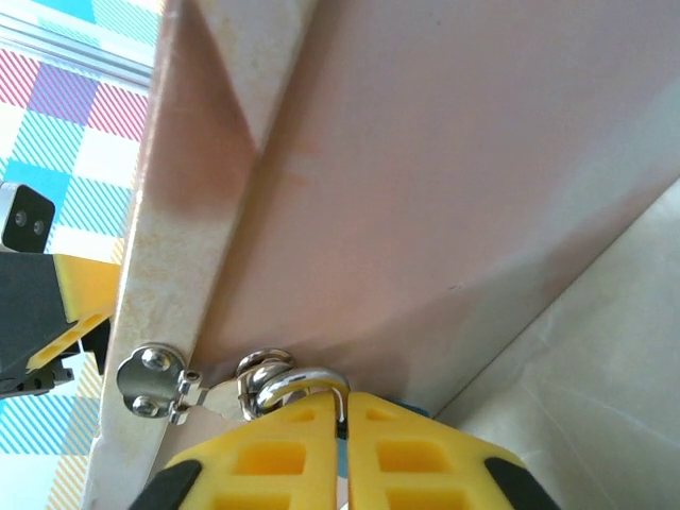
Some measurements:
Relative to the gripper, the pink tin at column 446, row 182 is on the right.
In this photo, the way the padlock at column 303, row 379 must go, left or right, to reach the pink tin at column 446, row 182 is right.
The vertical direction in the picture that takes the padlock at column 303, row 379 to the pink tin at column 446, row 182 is up.
